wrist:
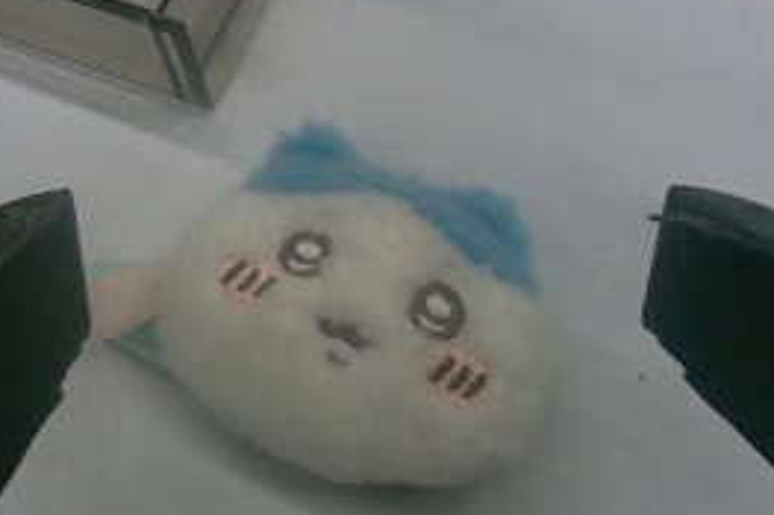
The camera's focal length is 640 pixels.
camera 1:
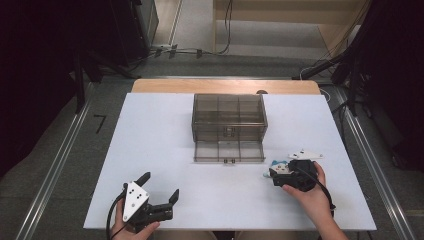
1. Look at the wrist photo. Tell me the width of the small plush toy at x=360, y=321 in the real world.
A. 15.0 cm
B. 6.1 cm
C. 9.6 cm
B.
